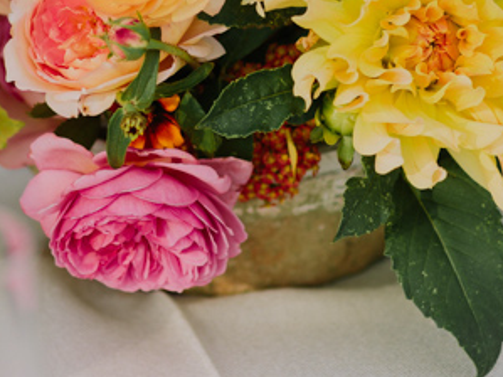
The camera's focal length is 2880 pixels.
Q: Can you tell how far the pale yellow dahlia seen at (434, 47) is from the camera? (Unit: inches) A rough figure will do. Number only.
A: 40
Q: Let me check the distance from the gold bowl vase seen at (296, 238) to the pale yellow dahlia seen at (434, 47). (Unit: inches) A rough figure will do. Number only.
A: 6
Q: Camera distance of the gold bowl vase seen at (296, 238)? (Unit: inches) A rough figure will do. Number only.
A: 44
